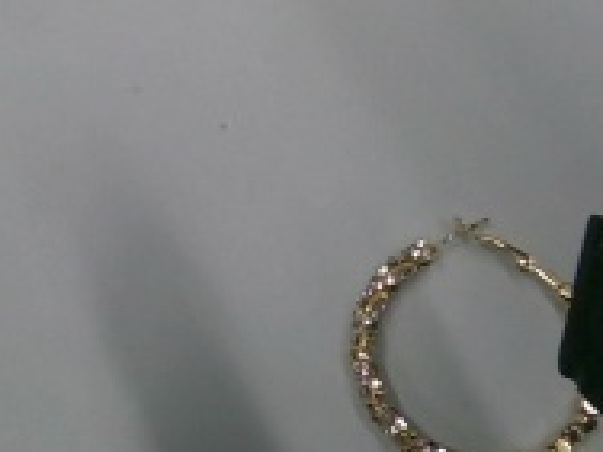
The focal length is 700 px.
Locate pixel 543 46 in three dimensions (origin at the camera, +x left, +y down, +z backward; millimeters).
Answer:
(-49, -37, -154)

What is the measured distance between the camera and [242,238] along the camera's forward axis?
0.14 metres

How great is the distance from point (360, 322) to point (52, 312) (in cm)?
6.3

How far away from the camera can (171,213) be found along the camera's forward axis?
14.7 centimetres

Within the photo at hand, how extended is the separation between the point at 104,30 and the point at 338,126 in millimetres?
60

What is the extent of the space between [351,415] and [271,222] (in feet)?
0.13

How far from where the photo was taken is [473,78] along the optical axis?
0.500 feet

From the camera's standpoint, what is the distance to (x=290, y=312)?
141mm

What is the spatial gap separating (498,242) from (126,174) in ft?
0.25

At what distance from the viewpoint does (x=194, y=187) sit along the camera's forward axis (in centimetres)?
14.8

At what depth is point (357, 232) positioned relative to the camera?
145mm

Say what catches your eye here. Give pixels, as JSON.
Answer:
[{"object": "gold hoop earring", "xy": [457, 357]}]

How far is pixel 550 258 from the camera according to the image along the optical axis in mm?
143

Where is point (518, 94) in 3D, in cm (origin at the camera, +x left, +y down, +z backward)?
(-4.3, -2.7, -15.1)

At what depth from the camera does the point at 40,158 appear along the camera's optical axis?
5.93 inches
